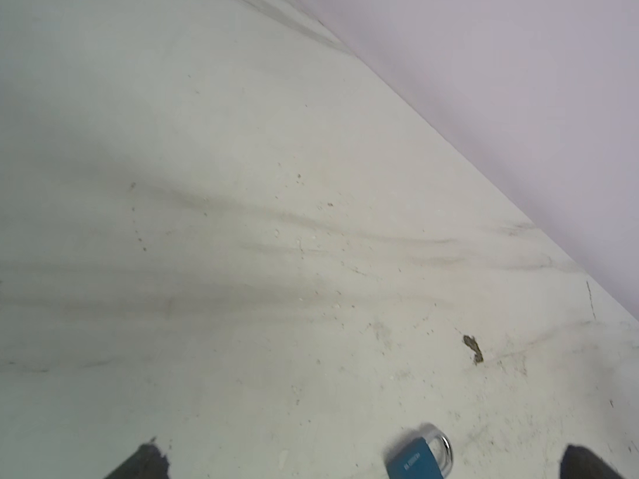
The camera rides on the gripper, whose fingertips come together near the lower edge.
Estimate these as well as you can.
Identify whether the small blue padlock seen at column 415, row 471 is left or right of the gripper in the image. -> right
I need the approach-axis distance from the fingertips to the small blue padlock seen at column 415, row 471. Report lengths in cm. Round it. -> 12
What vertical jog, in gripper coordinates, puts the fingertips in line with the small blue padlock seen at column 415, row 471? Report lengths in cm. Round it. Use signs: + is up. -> -17
